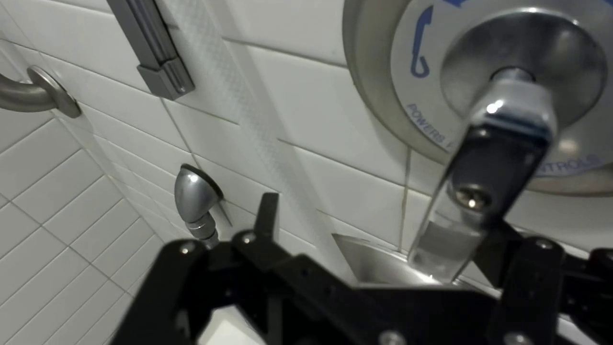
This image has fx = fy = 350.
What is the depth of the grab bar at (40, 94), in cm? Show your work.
Actual size ~ 5.4 cm
Edges: (38, 111), (43, 70)
Apparent size = sqrt((43 - 38)**2 + (111 - 70)**2) = 41 px
Depth = focal length * actual size / apparent size = 350 * 5.4 / 41 = 46.1 cm
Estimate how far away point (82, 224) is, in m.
0.690
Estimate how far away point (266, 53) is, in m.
0.198
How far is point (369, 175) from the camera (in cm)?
22.3
